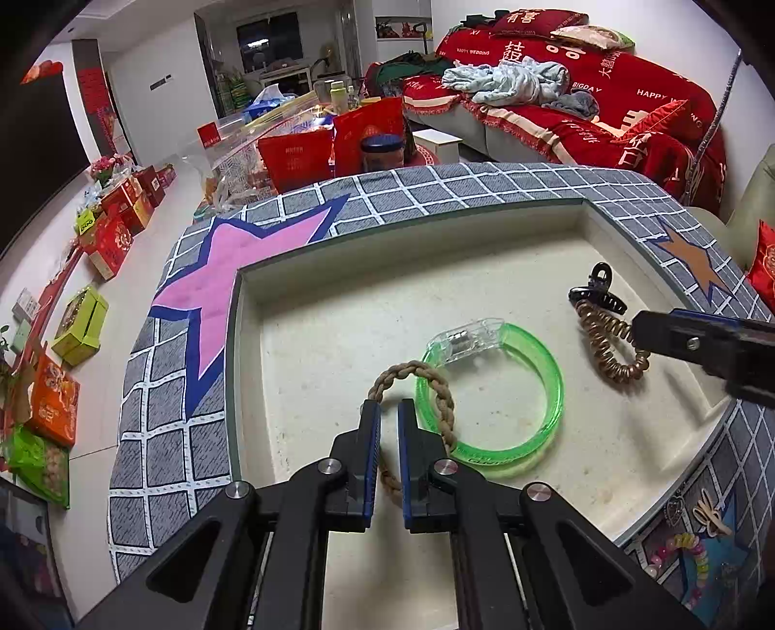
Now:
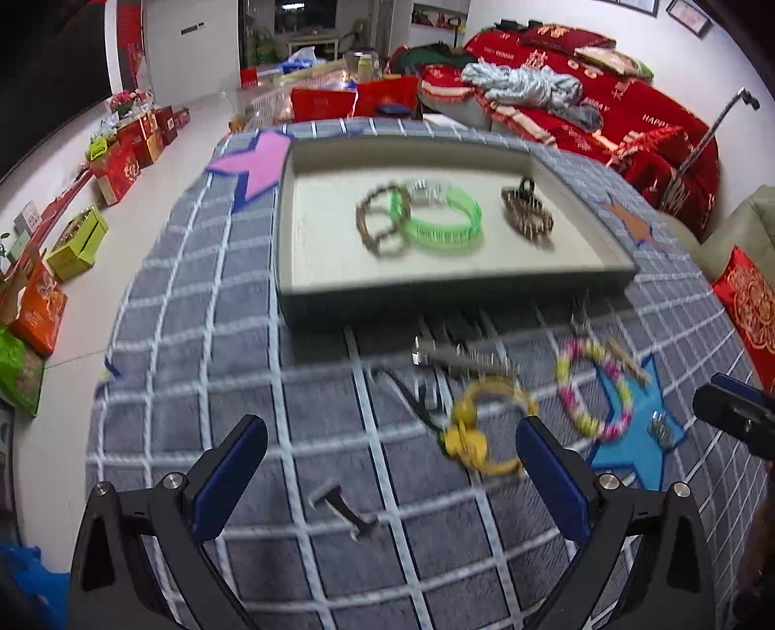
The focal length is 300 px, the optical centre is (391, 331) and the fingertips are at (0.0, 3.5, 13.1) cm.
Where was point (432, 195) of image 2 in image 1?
[477, 347]
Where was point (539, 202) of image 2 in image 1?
[618, 298]
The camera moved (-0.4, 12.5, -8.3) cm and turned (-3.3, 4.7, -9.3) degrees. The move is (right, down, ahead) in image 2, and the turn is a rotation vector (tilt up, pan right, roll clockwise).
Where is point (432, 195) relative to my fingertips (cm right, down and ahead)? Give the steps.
In image 1: (477, 347)
Lens distortion: too large to triangulate
Depth by eye ≈ 24.6 cm
Right of the camera ≈ 3.7 cm
Down from the camera ≈ -12.2 cm
From the fingertips = (right, down, depth) − fingertips = (3.7, -12.2, 24.6) − (0.0, 3.5, 13.1) = (3.7, -15.7, 11.5) cm
Between the fingers? no
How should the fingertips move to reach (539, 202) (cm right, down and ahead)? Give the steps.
In image 1: (618, 298)
Lens distortion: too large to triangulate
Depth by eye ≈ 25.2 cm
Right of the camera ≈ 14.8 cm
Down from the camera ≈ -12.9 cm
From the fingertips = (right, down, depth) − fingertips = (14.8, -12.9, 25.2) − (0.0, 3.5, 13.1) = (14.8, -16.4, 12.1) cm
Between the fingers? no
